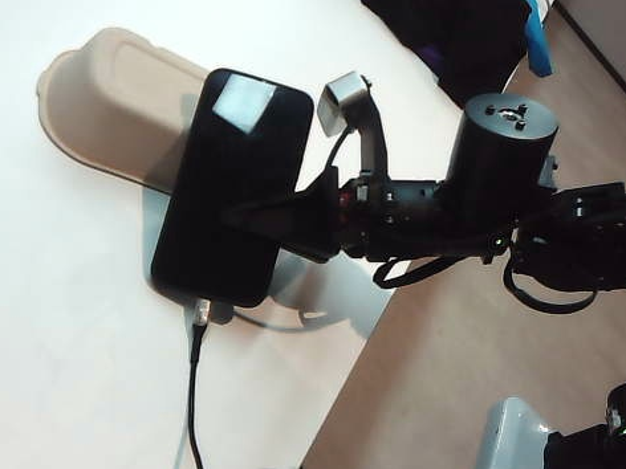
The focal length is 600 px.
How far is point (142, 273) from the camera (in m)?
0.416
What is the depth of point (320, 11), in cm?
75.4
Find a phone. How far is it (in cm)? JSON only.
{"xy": [227, 183], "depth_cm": 44.1}
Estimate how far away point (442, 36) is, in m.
0.864
